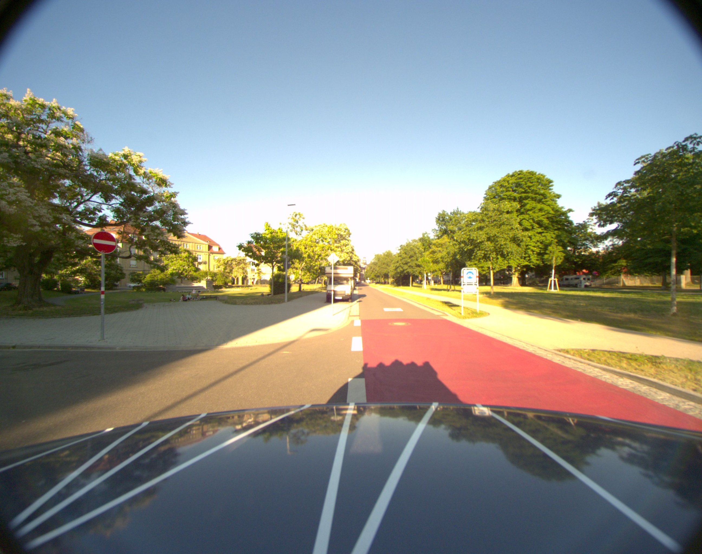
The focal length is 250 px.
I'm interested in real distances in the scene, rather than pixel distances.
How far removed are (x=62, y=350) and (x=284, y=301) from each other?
11862 millimetres

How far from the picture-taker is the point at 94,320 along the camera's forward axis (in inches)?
399

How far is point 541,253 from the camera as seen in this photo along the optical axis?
42.3 metres

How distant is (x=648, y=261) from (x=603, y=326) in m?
27.4

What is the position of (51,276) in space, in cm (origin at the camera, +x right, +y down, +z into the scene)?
(-2334, -28, 1913)

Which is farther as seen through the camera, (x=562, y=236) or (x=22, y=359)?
(x=562, y=236)

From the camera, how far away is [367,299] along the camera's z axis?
864 inches

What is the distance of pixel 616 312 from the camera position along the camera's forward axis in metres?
9.98

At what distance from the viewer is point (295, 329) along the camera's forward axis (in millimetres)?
8951

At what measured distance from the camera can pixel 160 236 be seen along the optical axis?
1550 cm

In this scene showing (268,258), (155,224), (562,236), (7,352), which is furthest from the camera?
(562,236)

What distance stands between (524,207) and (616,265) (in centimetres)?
2264

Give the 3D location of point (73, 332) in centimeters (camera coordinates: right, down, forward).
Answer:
(-902, 171, 799)

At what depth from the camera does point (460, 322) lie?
10.5 m

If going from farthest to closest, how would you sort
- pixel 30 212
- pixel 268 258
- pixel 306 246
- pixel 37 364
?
pixel 306 246, pixel 268 258, pixel 30 212, pixel 37 364

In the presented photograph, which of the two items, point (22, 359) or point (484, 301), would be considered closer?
point (22, 359)

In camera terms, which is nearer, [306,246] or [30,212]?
[30,212]

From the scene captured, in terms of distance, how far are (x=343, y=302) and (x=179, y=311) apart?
10951mm

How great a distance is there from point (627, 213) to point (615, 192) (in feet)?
3.30

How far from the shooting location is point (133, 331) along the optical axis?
825 centimetres

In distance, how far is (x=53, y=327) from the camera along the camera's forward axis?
8.70 meters

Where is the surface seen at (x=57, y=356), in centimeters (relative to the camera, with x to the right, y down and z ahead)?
(-701, 183, 586)

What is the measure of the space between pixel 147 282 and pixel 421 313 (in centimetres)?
6076
